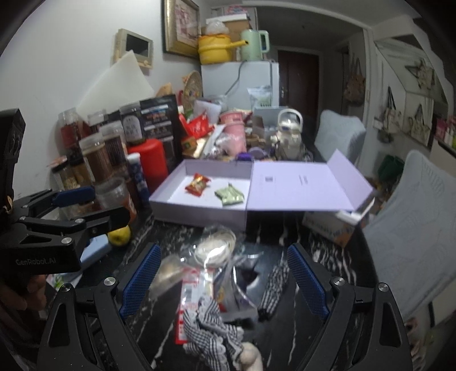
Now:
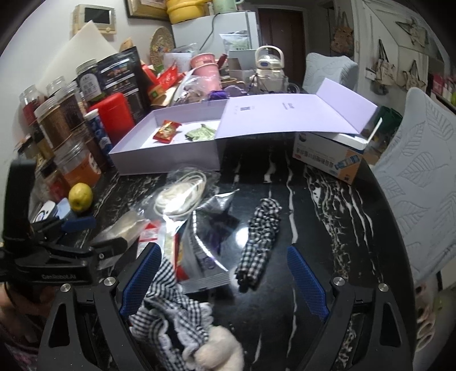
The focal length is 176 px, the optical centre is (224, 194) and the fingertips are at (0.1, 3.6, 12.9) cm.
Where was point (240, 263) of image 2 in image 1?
[262, 303]
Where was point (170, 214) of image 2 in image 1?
[210, 264]
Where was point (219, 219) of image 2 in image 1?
[248, 272]
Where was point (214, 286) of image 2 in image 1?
[245, 317]
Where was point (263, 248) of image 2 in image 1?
[277, 294]
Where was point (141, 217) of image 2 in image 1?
[185, 263]
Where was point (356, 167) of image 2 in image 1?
[349, 235]
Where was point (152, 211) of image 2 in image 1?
[194, 260]
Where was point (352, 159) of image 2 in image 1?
[347, 230]
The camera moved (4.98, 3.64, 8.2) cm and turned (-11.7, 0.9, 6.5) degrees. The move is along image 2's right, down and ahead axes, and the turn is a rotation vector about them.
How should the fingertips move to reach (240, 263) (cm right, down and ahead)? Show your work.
Match in image 1: (262, 303)
Lens distortion: too large to triangulate
Depth by eye ≈ 15.9 cm
Right of the camera ≈ 1.6 cm
Down from the camera ≈ 6.6 cm
Offset = (right, down, depth) − fingertips = (1.6, 6.6, 15.9) − (0.1, 3.6, 12.9) = (1.5, 3.0, 3.0) cm
If I closed now, would that point be between the fingertips? no
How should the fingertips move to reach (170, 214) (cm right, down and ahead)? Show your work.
Match in image 1: (210, 264)
Lens distortion: small
Without the rotation = (210, 264) rotated by (11.7, -0.9, -6.5) degrees = (214, 226)
Disparity in x = 214 − 170 = 44 px
Pixels from centre = 214 − 224 = -10 px
Depth = (focal length × move right − pixels from centre × move ahead) ÷ disparity = (176 × 4.98 − (-10) × 8.2) ÷ 44 = (876.48 − (-82)) ÷ 44 = 958.48 ÷ 44 = 21.8 cm
Right of the camera ≈ -6.9 cm
Down from the camera ≈ 2.5 cm
Offset = (right, down, depth) − fingertips = (-6.9, 2.5, 21.8) − (0.1, 3.6, 12.9) = (-7.0, -1.1, 8.9) cm
If I closed now, would that point be between the fingertips? no
